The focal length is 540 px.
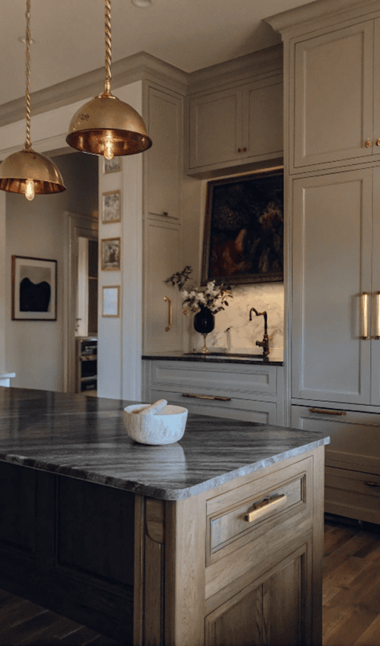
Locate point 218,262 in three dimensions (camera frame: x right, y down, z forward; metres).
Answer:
(0.24, -0.51, 4.59)

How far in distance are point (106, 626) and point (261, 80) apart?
388 centimetres

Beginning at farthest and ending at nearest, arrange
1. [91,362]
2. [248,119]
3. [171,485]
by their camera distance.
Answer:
[91,362] → [248,119] → [171,485]

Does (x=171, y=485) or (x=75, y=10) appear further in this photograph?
(x=75, y=10)

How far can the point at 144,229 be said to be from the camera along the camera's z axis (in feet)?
14.1

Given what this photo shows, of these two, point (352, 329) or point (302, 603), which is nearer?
point (302, 603)

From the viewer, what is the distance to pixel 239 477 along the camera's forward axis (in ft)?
4.44

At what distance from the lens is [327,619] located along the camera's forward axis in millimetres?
2258

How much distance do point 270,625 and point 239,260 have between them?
3273 millimetres

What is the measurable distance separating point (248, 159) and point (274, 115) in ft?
1.20

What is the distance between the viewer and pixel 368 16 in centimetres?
324

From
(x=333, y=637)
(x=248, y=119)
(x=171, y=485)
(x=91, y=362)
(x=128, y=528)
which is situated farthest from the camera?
(x=91, y=362)

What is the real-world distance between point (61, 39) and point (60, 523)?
3561 millimetres

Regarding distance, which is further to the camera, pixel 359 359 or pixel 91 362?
pixel 91 362

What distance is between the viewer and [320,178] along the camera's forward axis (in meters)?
3.42

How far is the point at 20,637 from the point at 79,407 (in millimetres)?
981

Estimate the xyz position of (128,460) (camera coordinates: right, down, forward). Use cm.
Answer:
(-16, 35, 139)

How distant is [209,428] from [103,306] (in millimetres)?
2834

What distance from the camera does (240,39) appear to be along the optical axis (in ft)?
12.8

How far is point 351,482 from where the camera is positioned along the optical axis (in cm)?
329

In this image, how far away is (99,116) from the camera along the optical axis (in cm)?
195

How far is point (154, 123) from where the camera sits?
4367 mm

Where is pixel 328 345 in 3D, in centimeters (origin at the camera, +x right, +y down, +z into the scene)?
(86, 14, 337)
